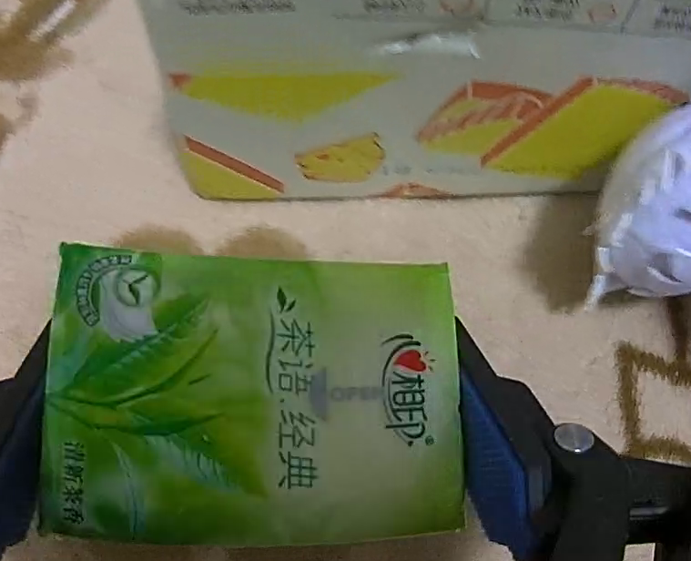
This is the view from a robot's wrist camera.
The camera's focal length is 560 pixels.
From where this photo was taken, how far away is the spot at [88, 180]? Report lengths in millimetres. Reply in plain English. -> I'd estimate 197 mm.
Does the camera see the spot at [437, 11] from a shorter distance than the spot at [632, 391]? Yes or no? -> Yes.
Please determine how far apart the spot at [88, 180] and the spot at [103, 199] are. Report lengths in millimetres. Reply in plain English. -> Around 12 mm, point to point.
Need depth of the spot at [587, 276] from the camera. Report lengths in millimetres. Reply in plain English. -> It's about 198 mm away.
